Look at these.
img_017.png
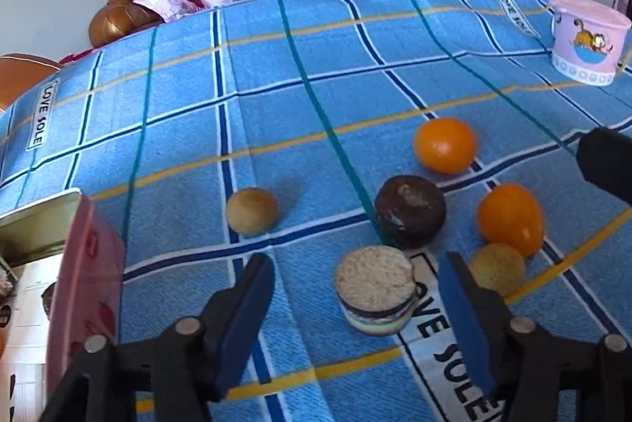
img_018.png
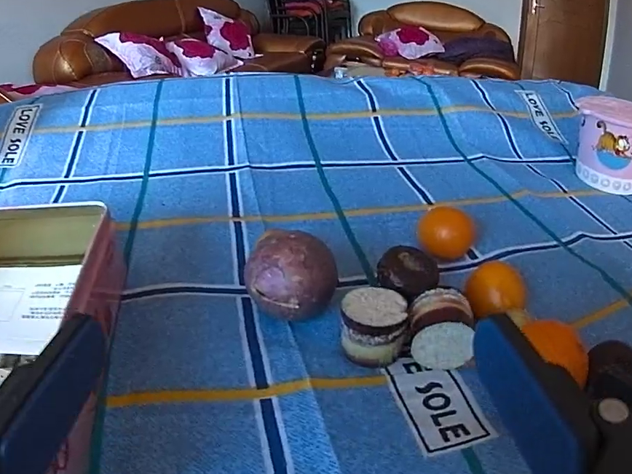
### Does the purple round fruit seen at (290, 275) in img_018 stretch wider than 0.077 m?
no

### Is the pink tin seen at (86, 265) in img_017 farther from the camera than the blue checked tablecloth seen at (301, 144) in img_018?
no

